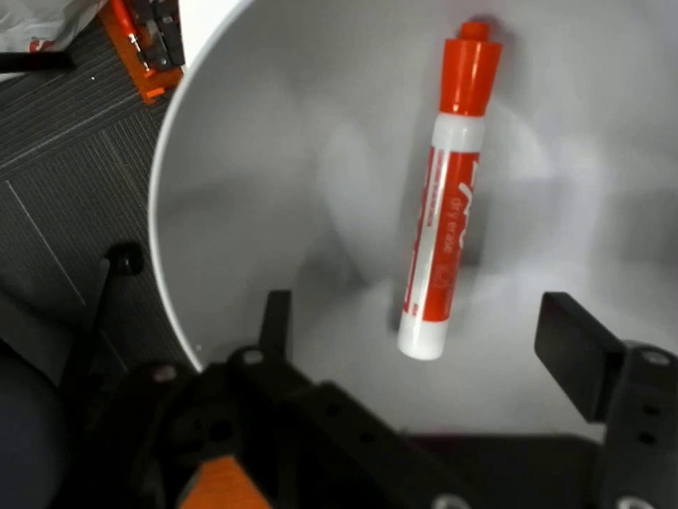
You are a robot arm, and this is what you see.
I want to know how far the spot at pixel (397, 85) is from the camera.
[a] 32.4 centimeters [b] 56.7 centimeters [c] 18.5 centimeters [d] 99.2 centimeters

[c]

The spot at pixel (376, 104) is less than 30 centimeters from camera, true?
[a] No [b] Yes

[b]

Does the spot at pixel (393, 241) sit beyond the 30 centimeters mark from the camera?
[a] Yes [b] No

[b]

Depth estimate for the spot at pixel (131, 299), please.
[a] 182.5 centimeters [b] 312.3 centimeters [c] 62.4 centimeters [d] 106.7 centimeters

[d]

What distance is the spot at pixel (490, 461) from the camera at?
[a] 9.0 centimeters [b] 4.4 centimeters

[a]

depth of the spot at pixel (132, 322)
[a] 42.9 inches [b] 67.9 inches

[a]

